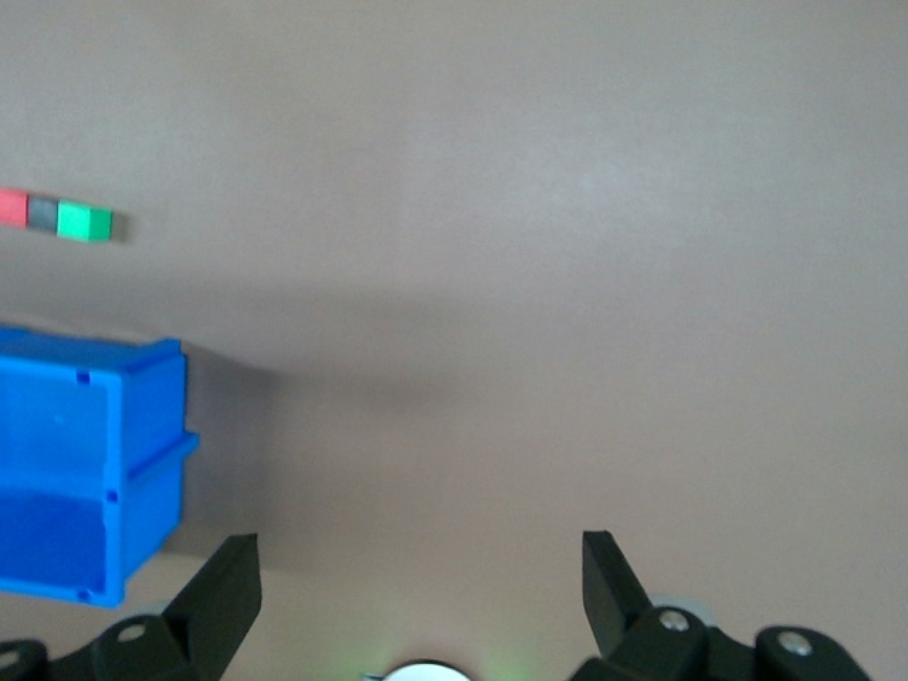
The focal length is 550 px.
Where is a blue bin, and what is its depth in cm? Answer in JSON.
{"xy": [95, 443], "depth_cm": 67.7}
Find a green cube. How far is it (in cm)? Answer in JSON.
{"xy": [82, 223], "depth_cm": 58.7}
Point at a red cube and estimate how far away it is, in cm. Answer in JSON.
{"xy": [14, 202], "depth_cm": 58.8}
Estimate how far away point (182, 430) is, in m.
0.664
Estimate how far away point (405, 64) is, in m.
0.567
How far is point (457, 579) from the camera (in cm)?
68.7
